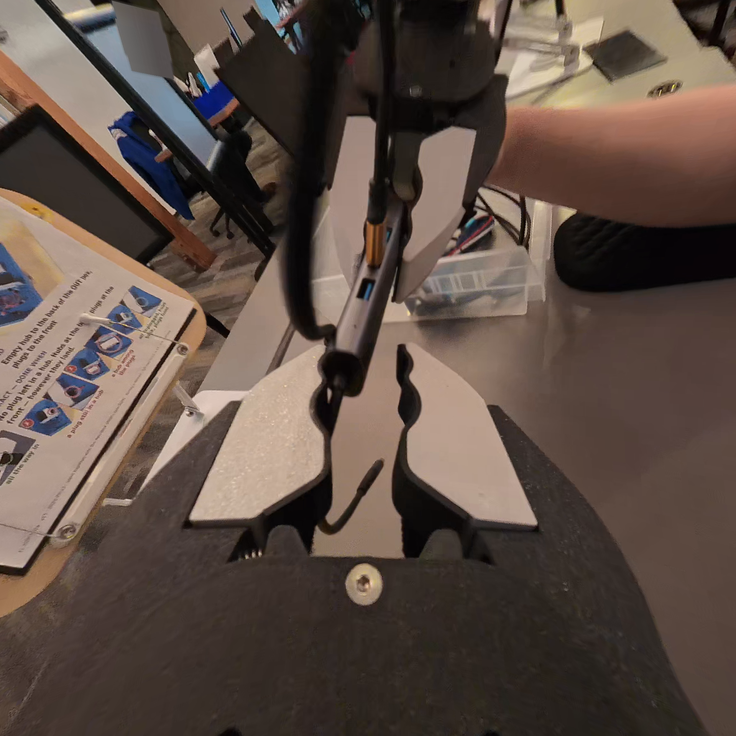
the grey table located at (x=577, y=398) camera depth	27.5cm.
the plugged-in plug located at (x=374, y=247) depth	12.3cm.
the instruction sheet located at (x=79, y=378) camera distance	30.2cm.
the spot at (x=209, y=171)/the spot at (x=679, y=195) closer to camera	The spot at (x=679, y=195).
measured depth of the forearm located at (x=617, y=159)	24.8cm.
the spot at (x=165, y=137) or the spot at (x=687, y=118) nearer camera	The spot at (x=687, y=118).
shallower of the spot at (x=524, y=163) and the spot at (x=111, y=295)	The spot at (x=524, y=163).
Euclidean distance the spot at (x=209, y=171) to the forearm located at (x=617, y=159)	84.9cm.
